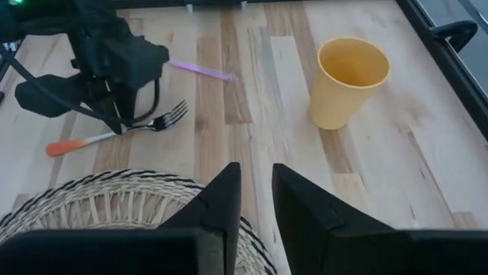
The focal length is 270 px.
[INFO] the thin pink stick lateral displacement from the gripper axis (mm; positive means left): 61
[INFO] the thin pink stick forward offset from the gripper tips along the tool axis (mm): 341
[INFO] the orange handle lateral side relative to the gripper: left
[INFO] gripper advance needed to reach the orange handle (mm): 232
